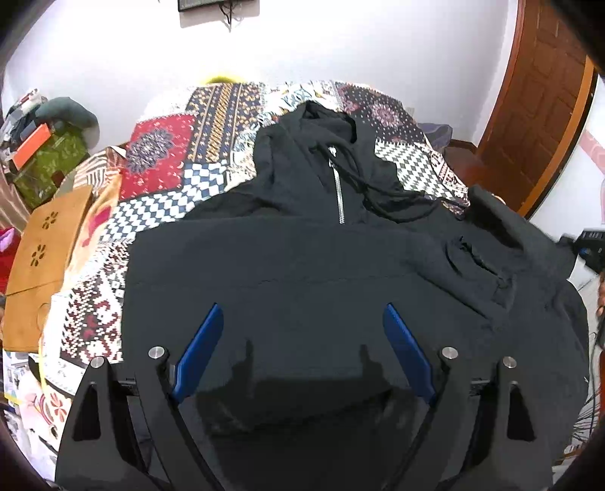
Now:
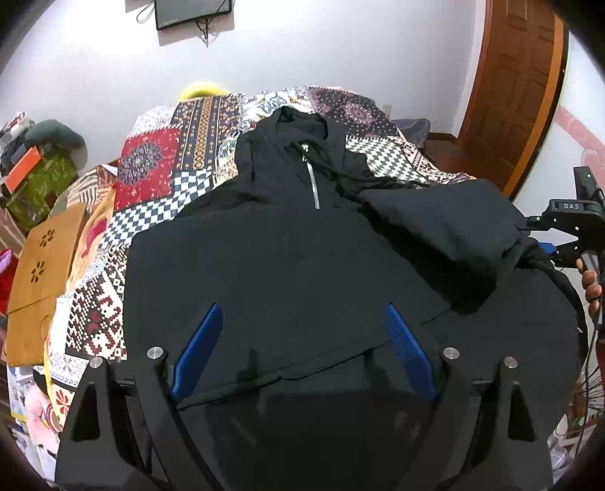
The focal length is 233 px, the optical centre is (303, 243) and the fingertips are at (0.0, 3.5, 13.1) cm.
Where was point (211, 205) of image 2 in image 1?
[223, 210]
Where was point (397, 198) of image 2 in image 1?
[427, 218]
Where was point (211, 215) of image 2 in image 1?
[222, 221]
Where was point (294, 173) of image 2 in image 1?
[318, 179]
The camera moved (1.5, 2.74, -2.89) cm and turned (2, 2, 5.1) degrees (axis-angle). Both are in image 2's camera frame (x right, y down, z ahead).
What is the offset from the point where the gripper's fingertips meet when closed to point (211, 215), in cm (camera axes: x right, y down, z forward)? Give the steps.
Same point in image 1: (222, 221)
Lens distortion: small
With the camera's turn undone = (222, 221) rotated by (-2, -2, -5.1) degrees = (212, 237)
Shift in y = 237 - 215 = 22 px
Pixels from centre = 237 - 243 = -6 px
Depth = (focal length · move down - pixels from centre · move ahead) / shift = (233 · 2.74 - (-6) · (-2.89)) / 22 = (638.42 - 17.34) / 22 = 621.08 / 22 = 28.2 cm
Right of the camera ≈ -11.8 cm
Down from the camera ≈ -3.6 cm
From the fingertips = (right, down, depth) - fingertips = (-11.8, -3.6, 28.2) - (0.0, 3.5, 13.1) = (-11.8, -7.1, 15.1) cm
Would closing now pinch that exact spot? no
